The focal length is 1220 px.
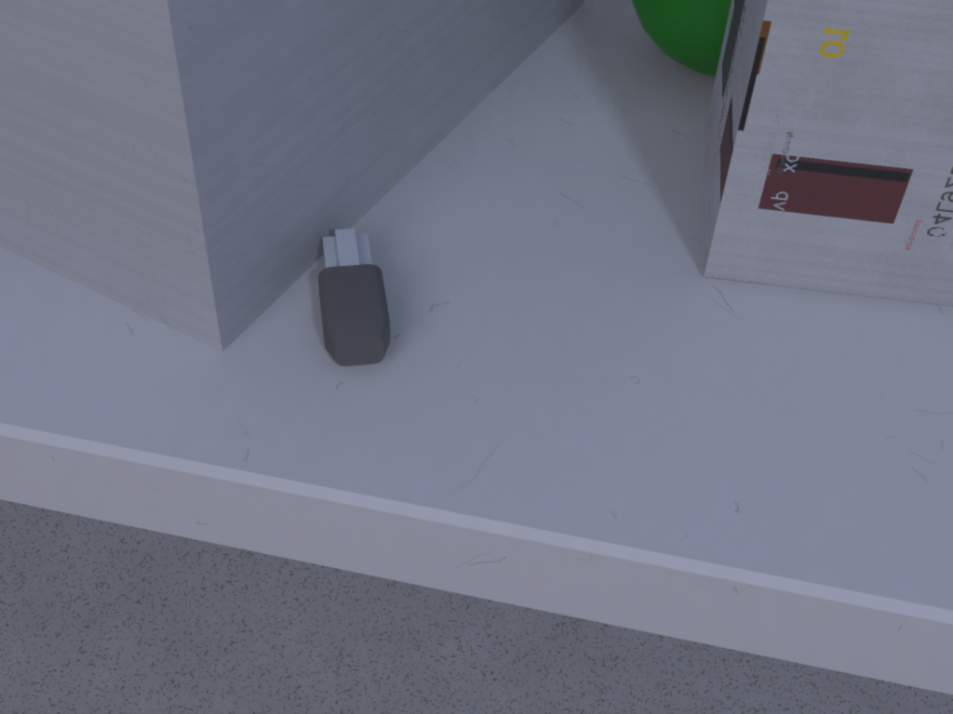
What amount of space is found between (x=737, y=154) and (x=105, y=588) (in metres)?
0.915

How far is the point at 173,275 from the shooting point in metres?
0.287

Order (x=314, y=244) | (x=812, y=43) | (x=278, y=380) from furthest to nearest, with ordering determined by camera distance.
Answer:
(x=314, y=244)
(x=278, y=380)
(x=812, y=43)

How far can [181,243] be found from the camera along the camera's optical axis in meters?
0.277

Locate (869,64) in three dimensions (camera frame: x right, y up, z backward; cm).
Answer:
(8.8, 6.6, -27.2)

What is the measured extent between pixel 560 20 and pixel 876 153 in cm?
15.2

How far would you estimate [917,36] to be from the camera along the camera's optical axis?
0.872ft

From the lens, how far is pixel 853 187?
29.6cm

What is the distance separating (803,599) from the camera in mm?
258

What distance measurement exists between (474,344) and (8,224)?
0.405 ft

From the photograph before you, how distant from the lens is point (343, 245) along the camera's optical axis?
308 millimetres

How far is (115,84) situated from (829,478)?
0.179 m

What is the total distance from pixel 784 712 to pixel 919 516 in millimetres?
812

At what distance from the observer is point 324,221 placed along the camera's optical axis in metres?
0.317

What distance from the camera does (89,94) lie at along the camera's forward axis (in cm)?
26.0

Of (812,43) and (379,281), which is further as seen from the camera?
(379,281)

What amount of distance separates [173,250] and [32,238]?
2.07 inches

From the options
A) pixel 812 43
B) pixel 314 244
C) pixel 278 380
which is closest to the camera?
pixel 812 43

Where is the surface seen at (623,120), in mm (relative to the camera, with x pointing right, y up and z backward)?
(45, 73, -373)

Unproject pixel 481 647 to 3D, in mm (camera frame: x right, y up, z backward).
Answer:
(4, -252, -1053)

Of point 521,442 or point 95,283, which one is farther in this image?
point 95,283

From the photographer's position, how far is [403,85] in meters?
0.327
